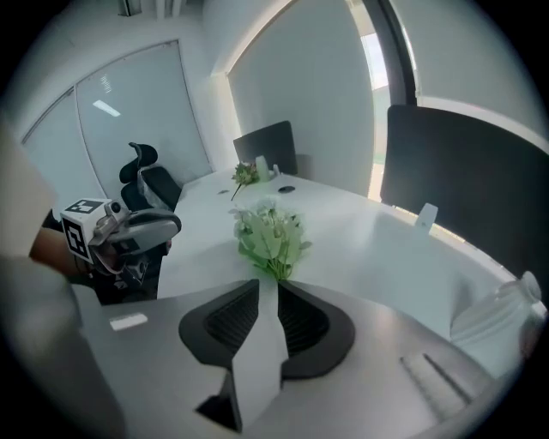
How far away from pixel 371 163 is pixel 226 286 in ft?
1.901

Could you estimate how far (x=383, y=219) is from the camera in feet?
0.830

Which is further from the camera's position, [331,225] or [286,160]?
[286,160]

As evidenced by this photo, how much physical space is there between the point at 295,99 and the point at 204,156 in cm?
103.3

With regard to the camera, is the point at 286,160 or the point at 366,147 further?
the point at 286,160

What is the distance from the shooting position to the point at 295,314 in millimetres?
77

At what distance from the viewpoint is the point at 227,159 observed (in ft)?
4.166

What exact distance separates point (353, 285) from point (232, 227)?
0.307 m

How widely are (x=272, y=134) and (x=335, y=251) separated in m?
0.570

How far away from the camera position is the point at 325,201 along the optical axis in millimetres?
368

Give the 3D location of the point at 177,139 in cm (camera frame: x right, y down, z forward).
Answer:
(-90.4, -74.6, 96.4)

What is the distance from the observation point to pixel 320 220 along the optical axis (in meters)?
0.301

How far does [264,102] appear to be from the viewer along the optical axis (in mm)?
705

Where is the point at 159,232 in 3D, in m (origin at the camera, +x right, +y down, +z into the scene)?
(-0.139, 0.019, 0.129)

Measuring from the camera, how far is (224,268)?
0.239 m

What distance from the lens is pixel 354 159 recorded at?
0.453 meters

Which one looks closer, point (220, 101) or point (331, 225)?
point (331, 225)
